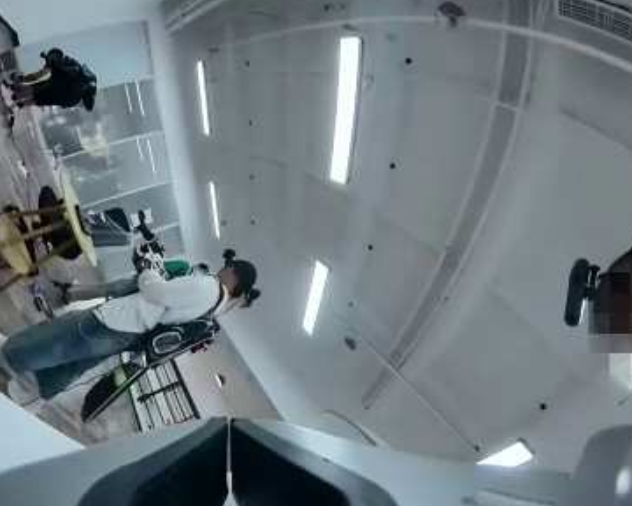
Prompt: Is the spot at pixel (95, 355) more remote from the camera than the spot at pixel (292, 362)? Reply YES or NO.
Response: NO

Prompt: How far does the camera sit from the spot at pixel (376, 97)?
Response: 8.8 feet

Prompt: Depth estimate for the spot at pixel (325, 394), please.
Response: 13.5 feet

Prompt: distance camera the spot at pixel (311, 271)
Response: 14.5 feet

